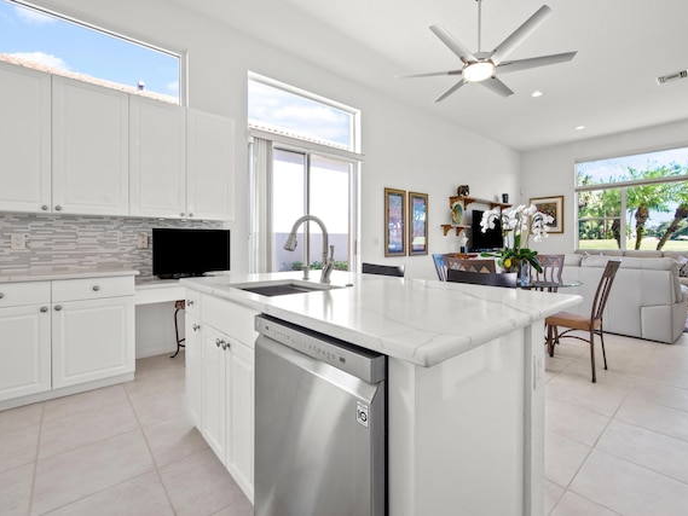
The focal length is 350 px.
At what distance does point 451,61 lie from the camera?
4.11 meters

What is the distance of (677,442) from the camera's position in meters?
1.88

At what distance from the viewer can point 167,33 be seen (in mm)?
3186

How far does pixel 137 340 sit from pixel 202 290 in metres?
2.01

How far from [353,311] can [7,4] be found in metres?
3.72

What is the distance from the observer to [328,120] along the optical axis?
15.2ft

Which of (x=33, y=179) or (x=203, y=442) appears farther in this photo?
(x=33, y=179)

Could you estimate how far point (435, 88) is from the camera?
486 centimetres

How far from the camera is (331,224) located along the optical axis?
4630 millimetres

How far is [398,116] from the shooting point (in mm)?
5347

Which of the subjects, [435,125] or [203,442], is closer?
[203,442]

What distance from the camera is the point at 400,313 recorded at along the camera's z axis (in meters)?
0.98

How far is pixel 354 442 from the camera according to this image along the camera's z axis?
81cm

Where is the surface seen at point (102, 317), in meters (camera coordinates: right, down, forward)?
(-1.77, 0.43, 2.55)

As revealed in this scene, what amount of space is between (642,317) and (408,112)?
4.08m

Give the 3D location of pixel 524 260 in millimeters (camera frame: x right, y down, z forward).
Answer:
(1512, 20, 2906)

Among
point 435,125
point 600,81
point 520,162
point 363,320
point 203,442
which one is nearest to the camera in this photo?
point 363,320

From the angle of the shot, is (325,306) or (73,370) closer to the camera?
(325,306)

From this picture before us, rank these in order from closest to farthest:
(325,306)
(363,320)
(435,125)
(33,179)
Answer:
(363,320) < (325,306) < (33,179) < (435,125)

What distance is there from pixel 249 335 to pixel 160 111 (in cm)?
253

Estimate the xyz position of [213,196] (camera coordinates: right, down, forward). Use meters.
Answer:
(-1.23, -0.58, 3.27)

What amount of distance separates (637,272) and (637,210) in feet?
13.9

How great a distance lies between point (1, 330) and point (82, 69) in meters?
2.16
